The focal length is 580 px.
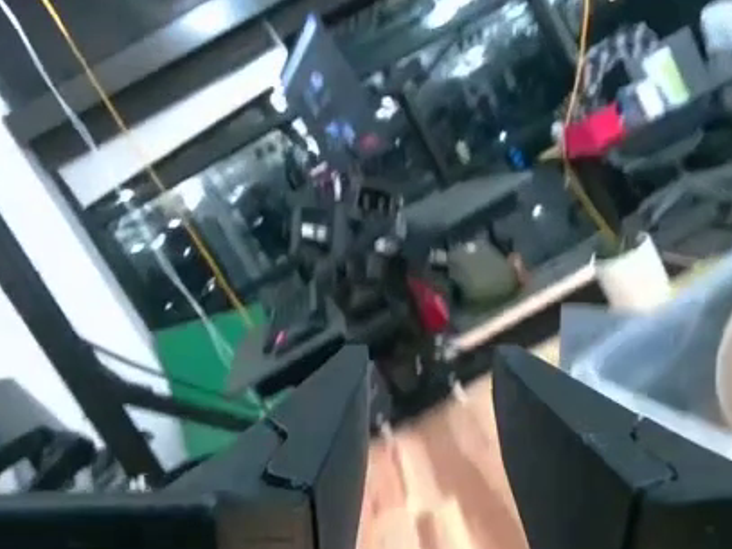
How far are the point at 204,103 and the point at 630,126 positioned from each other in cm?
265.1

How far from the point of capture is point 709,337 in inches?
13.79

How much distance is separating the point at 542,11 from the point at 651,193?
4.563ft

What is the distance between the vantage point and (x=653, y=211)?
354.4 cm

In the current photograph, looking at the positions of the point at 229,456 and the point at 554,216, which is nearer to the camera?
the point at 229,456

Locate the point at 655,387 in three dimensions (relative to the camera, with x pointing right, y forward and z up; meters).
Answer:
(0.175, 0.344, -0.068)

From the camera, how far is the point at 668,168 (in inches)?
140.34

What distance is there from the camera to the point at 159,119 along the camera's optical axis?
378.7 cm

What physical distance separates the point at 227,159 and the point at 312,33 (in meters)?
2.748

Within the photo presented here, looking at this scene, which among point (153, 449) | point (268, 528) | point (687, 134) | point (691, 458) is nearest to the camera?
point (268, 528)

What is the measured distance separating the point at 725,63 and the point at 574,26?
1.505m

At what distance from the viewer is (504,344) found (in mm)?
802

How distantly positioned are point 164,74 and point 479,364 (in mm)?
3595

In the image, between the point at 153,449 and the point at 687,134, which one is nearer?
the point at 153,449

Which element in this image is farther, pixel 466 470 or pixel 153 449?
pixel 153 449

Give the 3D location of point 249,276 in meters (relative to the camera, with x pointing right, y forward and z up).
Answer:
(-0.786, 3.966, -0.011)

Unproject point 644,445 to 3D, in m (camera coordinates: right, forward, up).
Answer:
(0.033, 0.067, -0.020)

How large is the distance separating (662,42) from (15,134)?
3589 mm

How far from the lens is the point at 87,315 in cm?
355.0

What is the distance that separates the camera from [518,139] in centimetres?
391.0

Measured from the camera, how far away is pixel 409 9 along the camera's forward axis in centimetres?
383.1

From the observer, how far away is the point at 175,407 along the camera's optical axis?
2.527 ft

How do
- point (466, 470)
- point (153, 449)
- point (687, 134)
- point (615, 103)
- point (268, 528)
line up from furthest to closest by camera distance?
point (687, 134)
point (615, 103)
point (153, 449)
point (466, 470)
point (268, 528)
